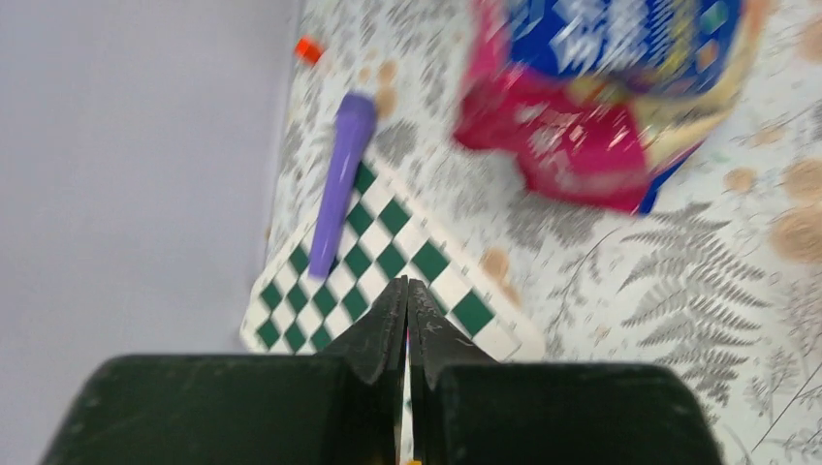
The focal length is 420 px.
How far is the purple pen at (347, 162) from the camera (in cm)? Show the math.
Physical size ~ 23.0 cm
Opposite edges: (326, 277), (361, 94)
Size in the image = sqrt((361 - 326)**2 + (277 - 94)**2) = 186 px
Distance = focal length * physical size / size in the image = 420 * 23.0 / 186 = 51.9 cm
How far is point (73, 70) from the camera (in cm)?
42.5
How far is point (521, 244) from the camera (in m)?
0.410
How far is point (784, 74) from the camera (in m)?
0.312
